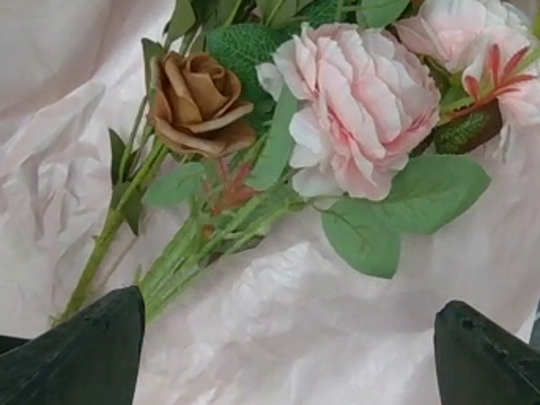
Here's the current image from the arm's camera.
Input: Depth estimate for the stem at pixel 144,177, please.
Output: 0.367 m
Input: Does the rust-brown rose at pixel 199,107 have a width larger than 0.02 m? Answer yes or no.
Output: yes
Input: Camera distance of the rust-brown rose at pixel 199,107?
Output: 0.269 m
